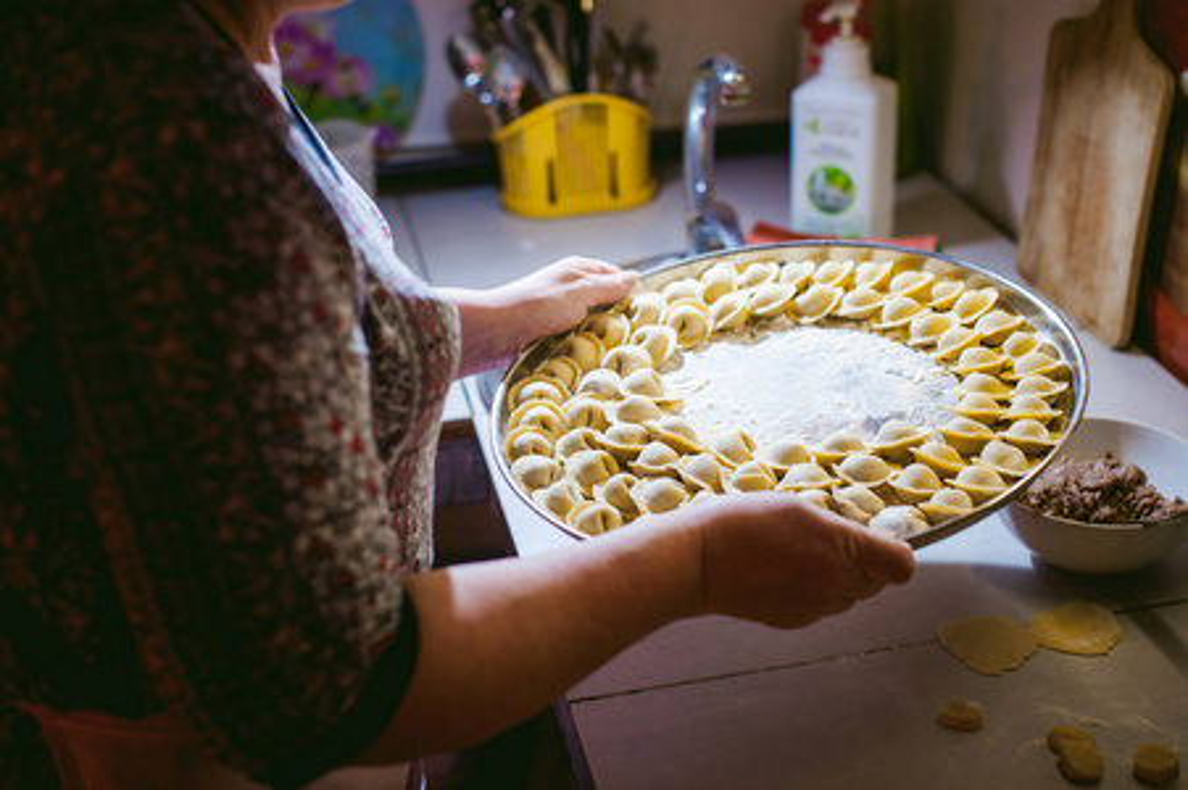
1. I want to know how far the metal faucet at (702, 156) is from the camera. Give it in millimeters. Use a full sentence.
The z-distance from the camera to the metal faucet at (702, 156) is 1549mm.
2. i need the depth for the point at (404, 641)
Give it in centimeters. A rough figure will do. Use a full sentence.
The distance between the lens and the point at (404, 641) is 83cm.
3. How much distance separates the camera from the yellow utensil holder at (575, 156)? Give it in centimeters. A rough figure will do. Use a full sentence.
The estimated depth of the yellow utensil holder at (575, 156) from the camera is 174cm.
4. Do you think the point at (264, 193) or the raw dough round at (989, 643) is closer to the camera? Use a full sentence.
When the point at (264, 193) and the raw dough round at (989, 643) are compared by distance to the camera, the closer is the point at (264, 193).
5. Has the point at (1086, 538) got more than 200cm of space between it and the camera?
no
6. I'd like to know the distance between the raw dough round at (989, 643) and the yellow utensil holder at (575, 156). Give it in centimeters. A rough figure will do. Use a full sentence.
The straight-line distance between the raw dough round at (989, 643) and the yellow utensil holder at (575, 156) is 83cm.
